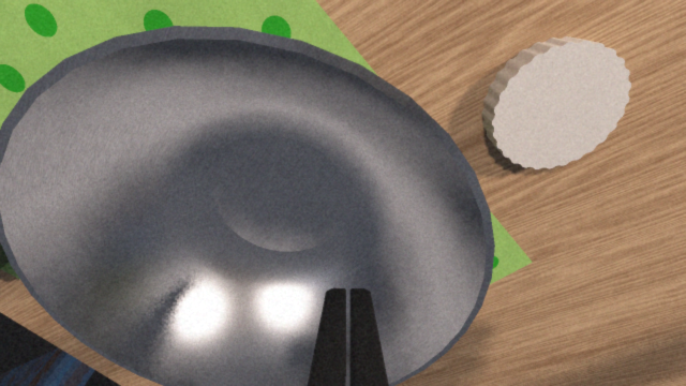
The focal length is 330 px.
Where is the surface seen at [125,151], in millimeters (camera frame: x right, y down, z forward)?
(-97, -18, 148)

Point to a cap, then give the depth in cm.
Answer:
[555,102], 14.8 cm

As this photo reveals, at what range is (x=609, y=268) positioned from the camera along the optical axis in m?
0.218

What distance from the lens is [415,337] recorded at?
6.65 inches

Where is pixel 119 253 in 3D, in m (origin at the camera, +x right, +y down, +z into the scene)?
(-0.114, 0.031, 0.169)

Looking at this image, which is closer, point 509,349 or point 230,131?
point 230,131

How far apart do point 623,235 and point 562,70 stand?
12.8 cm

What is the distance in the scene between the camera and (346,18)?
14.5 centimetres

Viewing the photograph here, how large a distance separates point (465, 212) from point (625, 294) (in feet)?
0.629

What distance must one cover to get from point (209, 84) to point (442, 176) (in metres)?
0.100

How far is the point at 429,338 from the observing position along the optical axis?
16.1 cm

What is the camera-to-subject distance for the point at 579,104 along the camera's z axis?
0.485ft

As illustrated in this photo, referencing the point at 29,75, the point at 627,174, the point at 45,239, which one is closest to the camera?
the point at 45,239

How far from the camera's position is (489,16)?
0.143m

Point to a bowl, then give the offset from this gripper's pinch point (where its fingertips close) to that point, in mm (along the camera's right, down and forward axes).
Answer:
(237, 207), offset (-63, -20, 99)

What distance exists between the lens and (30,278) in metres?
0.135

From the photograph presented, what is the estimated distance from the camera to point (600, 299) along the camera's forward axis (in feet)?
0.764

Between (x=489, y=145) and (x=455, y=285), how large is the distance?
76 mm

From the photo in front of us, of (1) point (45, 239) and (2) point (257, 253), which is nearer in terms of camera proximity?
(1) point (45, 239)
